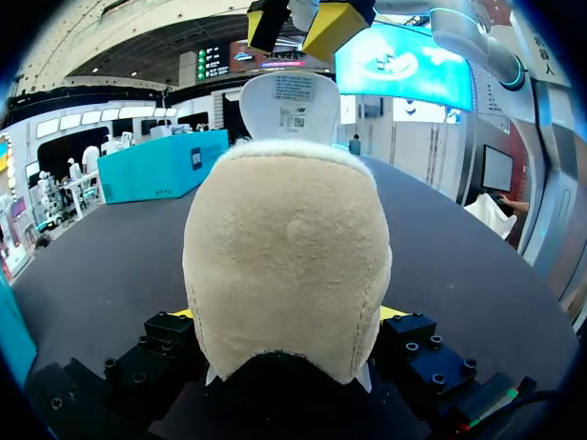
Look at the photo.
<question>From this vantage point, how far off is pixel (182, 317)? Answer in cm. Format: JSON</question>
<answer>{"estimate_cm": 7.1}</answer>
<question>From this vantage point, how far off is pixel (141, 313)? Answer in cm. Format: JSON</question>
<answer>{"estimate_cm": 12.3}</answer>
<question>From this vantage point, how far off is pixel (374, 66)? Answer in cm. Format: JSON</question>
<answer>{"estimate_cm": 106.3}</answer>
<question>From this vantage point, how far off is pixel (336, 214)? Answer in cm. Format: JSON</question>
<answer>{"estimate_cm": 5.1}</answer>
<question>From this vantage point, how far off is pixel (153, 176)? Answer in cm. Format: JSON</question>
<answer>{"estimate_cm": 36.8}</answer>
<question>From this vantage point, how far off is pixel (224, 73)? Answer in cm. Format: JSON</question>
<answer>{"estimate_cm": 451.1}</answer>
